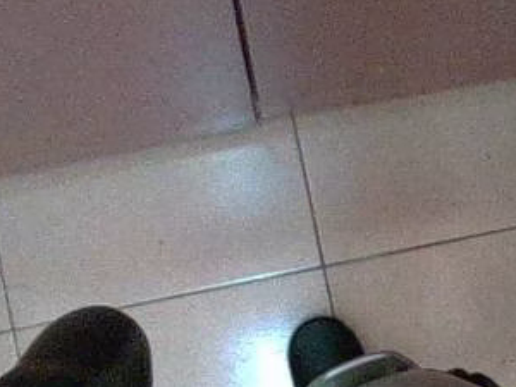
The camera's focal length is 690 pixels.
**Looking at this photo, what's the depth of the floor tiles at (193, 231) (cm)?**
61 cm, roughly.

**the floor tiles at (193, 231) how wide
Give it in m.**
Maybe 0.12 m.

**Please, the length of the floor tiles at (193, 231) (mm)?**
My estimate is 273 mm.

